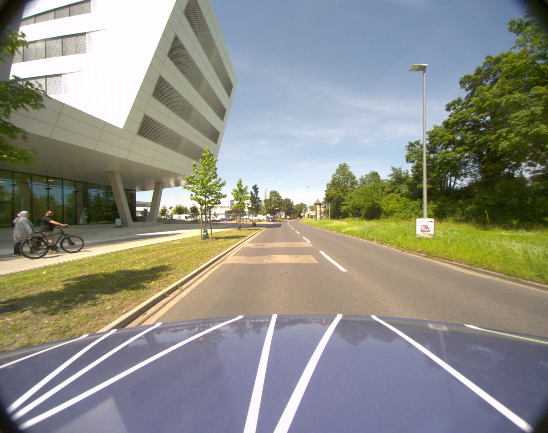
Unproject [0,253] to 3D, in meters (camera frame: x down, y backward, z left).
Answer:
(1.62, -9.06, 12.95)

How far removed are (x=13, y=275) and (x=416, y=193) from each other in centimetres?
3876

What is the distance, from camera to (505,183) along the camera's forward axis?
52.2 feet

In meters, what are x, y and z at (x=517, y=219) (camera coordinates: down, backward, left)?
(0.05, -15.46, -19.43)

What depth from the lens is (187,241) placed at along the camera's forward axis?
40.3 feet

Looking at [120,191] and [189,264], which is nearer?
[189,264]

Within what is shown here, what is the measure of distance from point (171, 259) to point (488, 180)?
100 feet

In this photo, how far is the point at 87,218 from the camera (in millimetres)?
54487

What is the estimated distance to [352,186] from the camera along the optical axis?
5892 centimetres

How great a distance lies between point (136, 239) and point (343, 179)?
57517mm

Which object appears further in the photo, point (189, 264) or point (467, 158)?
point (467, 158)

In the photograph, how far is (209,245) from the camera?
34.0 feet

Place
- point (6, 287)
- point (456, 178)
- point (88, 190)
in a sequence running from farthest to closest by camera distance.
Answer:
point (88, 190)
point (456, 178)
point (6, 287)

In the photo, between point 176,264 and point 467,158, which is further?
point 467,158

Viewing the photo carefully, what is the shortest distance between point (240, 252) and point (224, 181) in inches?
208

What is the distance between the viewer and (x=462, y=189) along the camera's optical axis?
25.5 m

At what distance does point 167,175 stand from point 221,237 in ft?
59.1

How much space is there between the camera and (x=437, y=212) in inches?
937

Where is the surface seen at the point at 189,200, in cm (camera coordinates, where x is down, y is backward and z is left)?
(-100, -1066, 476)

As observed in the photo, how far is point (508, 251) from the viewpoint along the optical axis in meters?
5.24

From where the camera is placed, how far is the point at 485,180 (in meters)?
20.8

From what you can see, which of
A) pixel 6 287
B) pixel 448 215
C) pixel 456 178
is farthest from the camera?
pixel 456 178

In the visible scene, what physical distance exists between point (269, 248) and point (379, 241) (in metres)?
6.15
